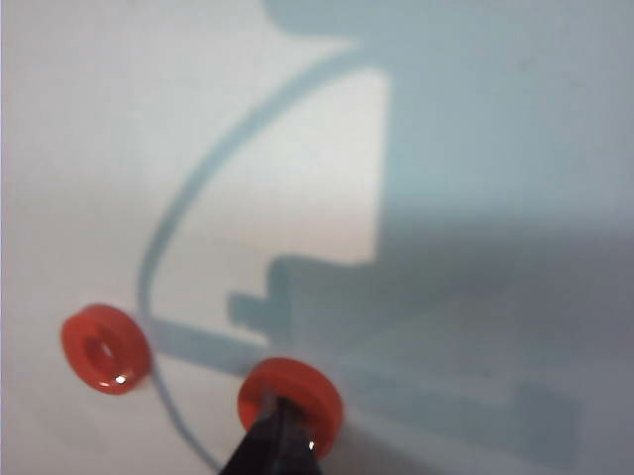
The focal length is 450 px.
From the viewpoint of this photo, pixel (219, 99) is 3.3 inches away.
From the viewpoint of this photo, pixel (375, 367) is 3.7 inches away.
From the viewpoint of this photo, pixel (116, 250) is 4.2 inches away.
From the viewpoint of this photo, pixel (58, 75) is 3.7 inches away.
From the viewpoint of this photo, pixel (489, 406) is 3.5 inches away.
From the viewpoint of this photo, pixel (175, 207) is 3.8 inches away.
